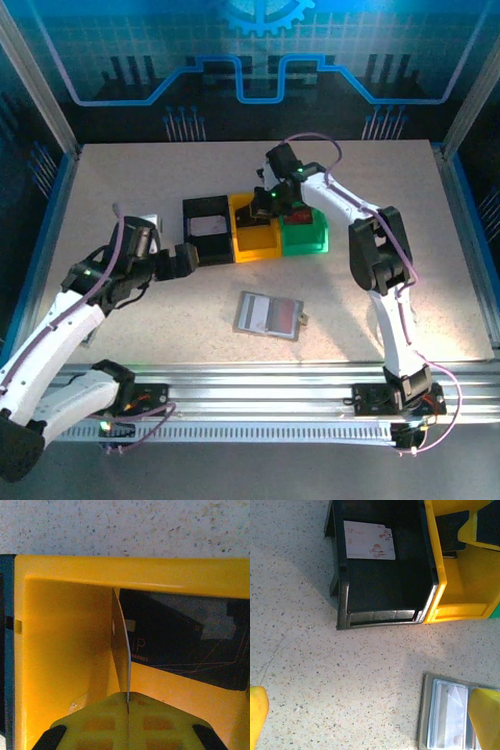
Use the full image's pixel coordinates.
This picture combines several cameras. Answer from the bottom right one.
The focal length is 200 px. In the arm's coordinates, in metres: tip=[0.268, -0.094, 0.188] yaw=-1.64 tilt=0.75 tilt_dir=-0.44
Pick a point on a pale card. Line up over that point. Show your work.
Pale card: pixel (370, 540)
Where the gripper would land: (323, 680)
Error right in the image ≈ 0.059 m
Error up in the image ≈ 0.204 m
Image right, in the arm's axes = (cos(yaw), sin(yaw)) = (cos(-1.64), sin(-1.64)) = (-0.069, -0.998)
Image up, in the arm's axes = (-sin(yaw), cos(yaw)) = (0.998, -0.069)
Move = error right · image right + error up · image up = 0.059 · (-0.069, -0.998) + 0.204 · (0.998, -0.069) = (0.200, -0.073) m
New position = tip + move = (0.268, -0.094) + (0.200, -0.073) = (0.468, -0.167) m
Distance to move = √(0.200² + (-0.073)²) = 0.213 m
Lined up to begin with (within 0.02 m)? 0.213 ≥ 0.02, so no
